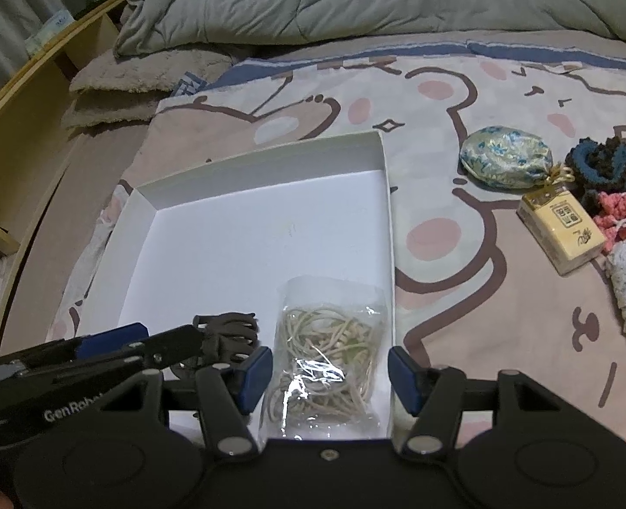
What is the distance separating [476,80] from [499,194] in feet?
0.65

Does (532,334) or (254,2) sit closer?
(532,334)

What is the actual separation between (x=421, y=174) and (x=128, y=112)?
2.123ft

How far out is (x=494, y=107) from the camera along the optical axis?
31.7cm

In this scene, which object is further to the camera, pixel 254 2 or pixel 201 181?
pixel 254 2

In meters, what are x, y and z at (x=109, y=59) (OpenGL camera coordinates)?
(-0.465, 0.445, -0.526)

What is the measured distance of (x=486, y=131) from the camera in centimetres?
27.7

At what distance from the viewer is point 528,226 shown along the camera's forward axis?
235 mm

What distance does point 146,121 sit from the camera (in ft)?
1.97

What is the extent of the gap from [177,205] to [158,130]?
191 mm

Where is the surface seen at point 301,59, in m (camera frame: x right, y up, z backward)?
(-0.026, 0.359, -0.520)

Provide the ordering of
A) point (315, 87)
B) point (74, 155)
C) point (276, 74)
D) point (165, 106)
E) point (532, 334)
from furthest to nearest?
point (74, 155), point (165, 106), point (276, 74), point (315, 87), point (532, 334)

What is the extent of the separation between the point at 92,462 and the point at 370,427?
188 millimetres

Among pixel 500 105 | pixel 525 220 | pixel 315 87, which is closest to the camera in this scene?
pixel 525 220

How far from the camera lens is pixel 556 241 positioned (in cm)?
20.0

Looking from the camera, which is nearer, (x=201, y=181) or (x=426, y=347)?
(x=426, y=347)

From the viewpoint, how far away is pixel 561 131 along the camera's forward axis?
27.2 centimetres

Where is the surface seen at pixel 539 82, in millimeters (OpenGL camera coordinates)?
(304, 243, -317)

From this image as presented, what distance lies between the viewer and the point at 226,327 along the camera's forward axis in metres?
0.23

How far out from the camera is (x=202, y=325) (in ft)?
0.81

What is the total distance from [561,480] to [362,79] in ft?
1.50

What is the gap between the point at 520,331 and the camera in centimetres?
19.6

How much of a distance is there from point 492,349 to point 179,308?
0.28 meters
